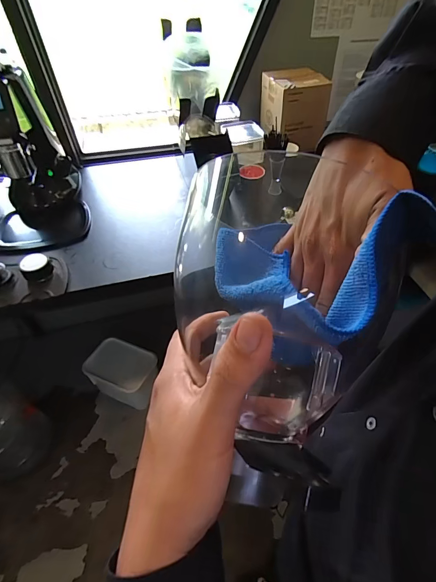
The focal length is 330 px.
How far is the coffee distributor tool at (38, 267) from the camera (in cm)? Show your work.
Edges: (18, 267), (53, 267)
Real size across the view ≈ 8.0 cm
Size in pixels = 53 - 18 = 35 px
Depth = focal length * real size / size in pixels = 330 * 8.0 / 35 = 75.4 cm
